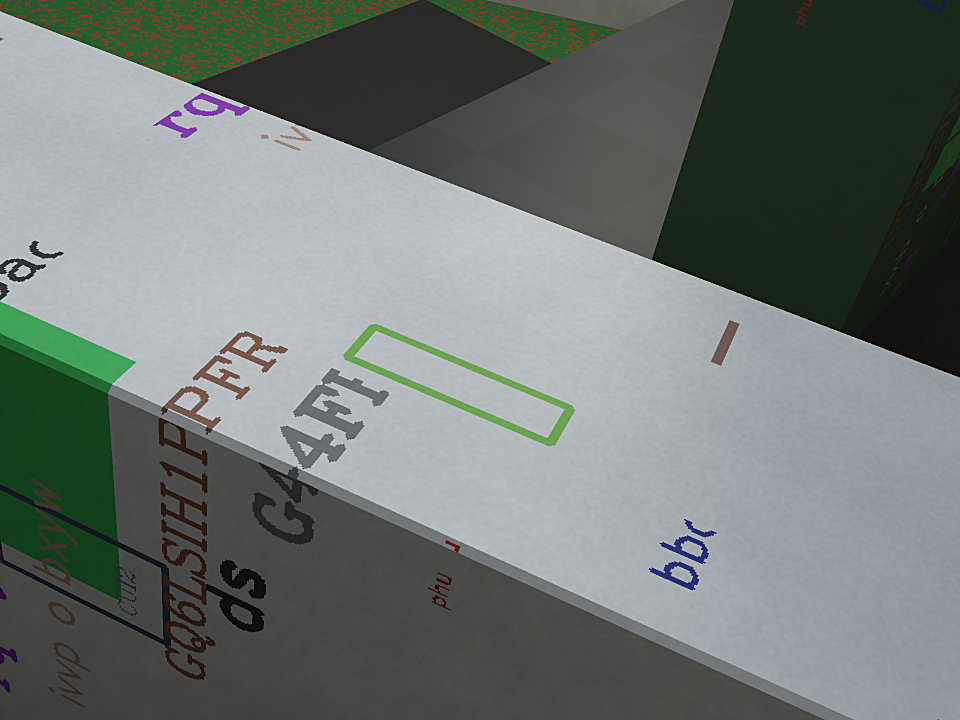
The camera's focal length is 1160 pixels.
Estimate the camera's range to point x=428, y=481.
The depth is 0.123 metres.
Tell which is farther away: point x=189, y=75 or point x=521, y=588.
Point x=189, y=75 is the farther one.
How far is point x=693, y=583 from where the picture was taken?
I'd say 0.118 metres.
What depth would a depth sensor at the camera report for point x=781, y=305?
0.293 metres from the camera.
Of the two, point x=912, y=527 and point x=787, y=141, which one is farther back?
Looks like point x=787, y=141.
